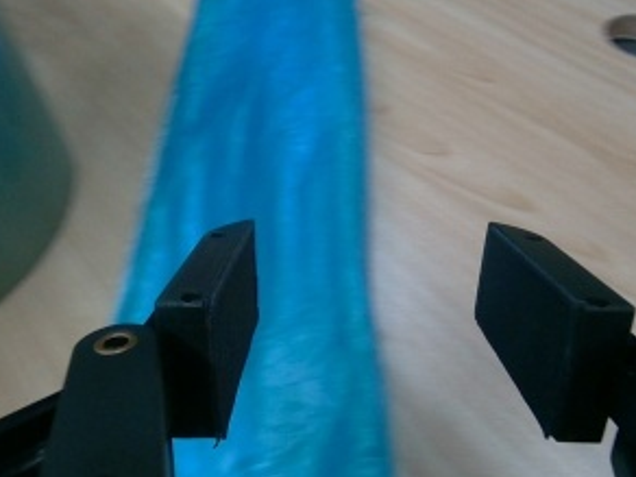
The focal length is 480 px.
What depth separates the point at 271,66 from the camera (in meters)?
0.27

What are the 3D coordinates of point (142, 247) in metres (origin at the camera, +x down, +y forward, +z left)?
(0.004, 0.213, 0.079)

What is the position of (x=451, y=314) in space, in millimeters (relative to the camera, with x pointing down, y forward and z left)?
(31, 190, -54)

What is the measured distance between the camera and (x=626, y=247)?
20.5cm

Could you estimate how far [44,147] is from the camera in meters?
0.21

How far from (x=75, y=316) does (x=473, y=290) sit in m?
0.17

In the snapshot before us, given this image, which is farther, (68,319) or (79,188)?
(79,188)

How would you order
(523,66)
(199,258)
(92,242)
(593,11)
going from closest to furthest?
(199,258) < (92,242) < (523,66) < (593,11)

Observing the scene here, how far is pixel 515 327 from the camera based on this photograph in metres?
0.09

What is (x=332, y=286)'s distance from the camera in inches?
7.76

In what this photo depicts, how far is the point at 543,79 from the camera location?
269mm

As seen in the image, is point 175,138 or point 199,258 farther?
point 175,138

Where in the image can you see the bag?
(275,173)

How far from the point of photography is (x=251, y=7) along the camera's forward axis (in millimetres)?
303

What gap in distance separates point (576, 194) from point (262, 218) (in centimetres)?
14.8

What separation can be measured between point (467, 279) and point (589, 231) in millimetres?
63

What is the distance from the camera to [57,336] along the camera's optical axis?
191mm

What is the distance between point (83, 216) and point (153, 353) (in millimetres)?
185
